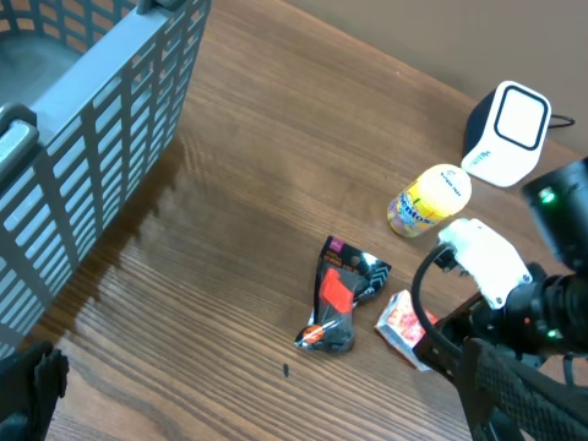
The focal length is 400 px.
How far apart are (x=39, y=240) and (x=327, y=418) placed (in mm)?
315

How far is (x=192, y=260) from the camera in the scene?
1.389 feet

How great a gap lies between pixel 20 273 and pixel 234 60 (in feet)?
1.455

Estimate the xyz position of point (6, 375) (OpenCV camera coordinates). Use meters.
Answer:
(-0.055, 0.030, 0.071)

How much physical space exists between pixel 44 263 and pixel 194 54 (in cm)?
20.3

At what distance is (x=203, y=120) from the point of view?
508mm

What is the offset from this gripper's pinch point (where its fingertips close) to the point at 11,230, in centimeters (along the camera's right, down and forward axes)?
(-13.2, -2.9, 9.1)

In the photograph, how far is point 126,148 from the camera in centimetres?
28.5

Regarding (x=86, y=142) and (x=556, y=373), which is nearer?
(x=86, y=142)

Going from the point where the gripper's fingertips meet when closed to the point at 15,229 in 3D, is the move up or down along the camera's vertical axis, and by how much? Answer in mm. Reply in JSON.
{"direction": "up", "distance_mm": 29}

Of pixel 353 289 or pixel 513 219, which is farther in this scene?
pixel 513 219

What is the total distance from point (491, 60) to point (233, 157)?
46.0cm

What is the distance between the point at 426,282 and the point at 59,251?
41.1cm

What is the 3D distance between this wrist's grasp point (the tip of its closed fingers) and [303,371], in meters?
0.340

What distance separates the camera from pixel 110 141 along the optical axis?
248 mm

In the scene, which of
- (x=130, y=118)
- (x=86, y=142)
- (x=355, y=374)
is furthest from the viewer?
(x=355, y=374)

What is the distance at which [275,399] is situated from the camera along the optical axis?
0.391 meters

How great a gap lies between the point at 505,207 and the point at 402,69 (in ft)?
0.906

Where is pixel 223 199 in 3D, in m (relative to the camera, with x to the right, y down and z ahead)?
(-0.085, -0.026, 0.468)

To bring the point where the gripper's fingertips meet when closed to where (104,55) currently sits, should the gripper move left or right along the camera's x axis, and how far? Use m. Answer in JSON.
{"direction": "left", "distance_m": 0.073}

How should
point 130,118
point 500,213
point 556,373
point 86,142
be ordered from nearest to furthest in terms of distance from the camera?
point 86,142 < point 130,118 < point 556,373 < point 500,213

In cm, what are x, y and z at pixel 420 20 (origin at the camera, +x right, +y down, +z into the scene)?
(19.8, -31.6, 64.1)

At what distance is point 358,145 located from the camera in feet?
1.881

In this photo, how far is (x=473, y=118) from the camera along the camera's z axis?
2.111 ft

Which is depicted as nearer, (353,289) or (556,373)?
(353,289)

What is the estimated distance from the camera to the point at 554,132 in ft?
2.375

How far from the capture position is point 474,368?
92 millimetres
